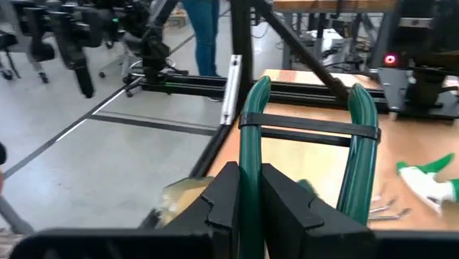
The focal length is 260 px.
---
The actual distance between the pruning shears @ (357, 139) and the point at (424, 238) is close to 8.5 centimetres.
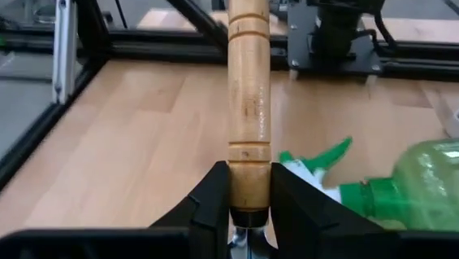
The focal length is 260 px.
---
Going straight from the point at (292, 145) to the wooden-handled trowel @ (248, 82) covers 20.1 centimetres.
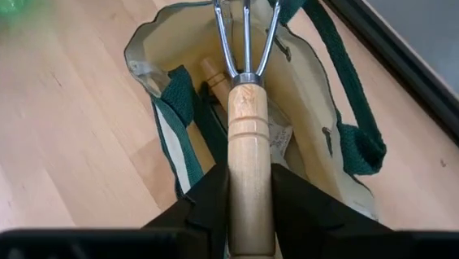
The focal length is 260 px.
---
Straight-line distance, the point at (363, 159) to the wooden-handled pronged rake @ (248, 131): 8.0 centimetres.
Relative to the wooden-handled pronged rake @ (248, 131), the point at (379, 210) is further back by 16.3 centimetres.
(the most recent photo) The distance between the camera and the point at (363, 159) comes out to 14.4 centimetres.
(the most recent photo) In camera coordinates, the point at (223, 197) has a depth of 8.1 centimetres.
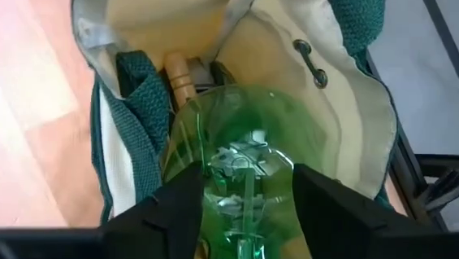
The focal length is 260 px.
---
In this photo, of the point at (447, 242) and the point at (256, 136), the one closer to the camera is the point at (447, 242).
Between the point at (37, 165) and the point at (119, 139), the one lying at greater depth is the point at (37, 165).
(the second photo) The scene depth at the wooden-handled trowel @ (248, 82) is 10.8 centimetres.
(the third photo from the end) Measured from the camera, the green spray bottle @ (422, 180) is 19.1 centimetres away.
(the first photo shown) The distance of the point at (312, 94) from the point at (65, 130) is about 209.1 centimetres.
